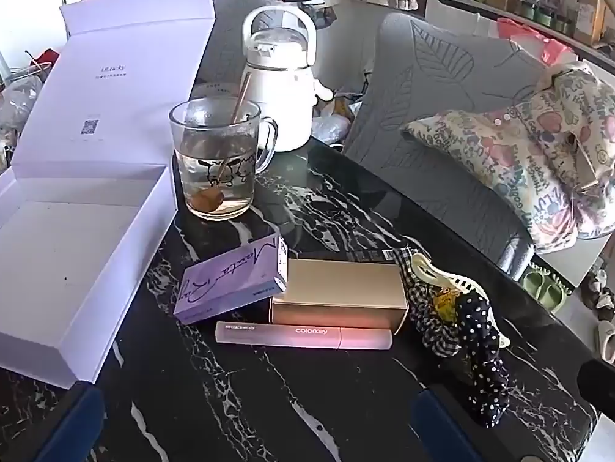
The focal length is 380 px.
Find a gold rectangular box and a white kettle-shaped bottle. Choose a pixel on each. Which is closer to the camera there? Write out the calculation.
Gold rectangular box: at (326, 293), depth ≈ 26.6 cm
White kettle-shaped bottle: at (285, 89), depth ≈ 42.0 cm
Depths: 26.6 < 42.0
Closer to the camera: gold rectangular box
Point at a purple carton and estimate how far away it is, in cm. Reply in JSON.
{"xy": [248, 273], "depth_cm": 26.5}
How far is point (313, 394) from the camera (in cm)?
24.9
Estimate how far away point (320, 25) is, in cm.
182.9
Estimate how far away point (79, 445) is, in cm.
9.0
